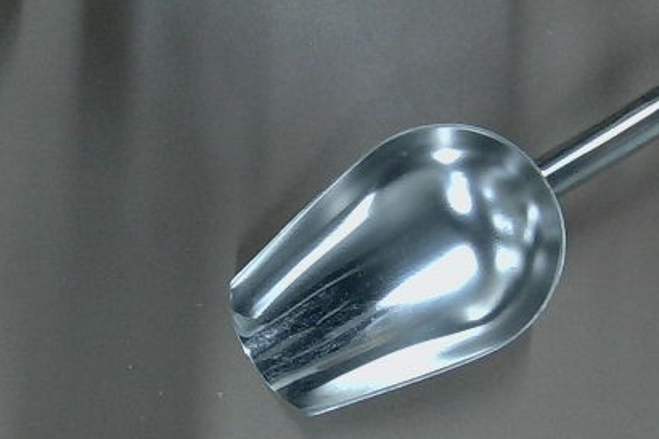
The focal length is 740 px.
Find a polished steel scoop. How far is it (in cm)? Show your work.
Pixel: (404, 274)
Endpoints: (476, 127), (541, 312)
Apparent span = sqrt((541 - 476)**2 + (312 - 127)**2) = 196 px
Physical span ~ 8.2 cm
Depth = focal length * physical span / apparent span = 740 * 8.2 / 196 = 31.0 cm
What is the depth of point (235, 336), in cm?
34.9
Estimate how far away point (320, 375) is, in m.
0.34
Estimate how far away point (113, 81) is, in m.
0.35
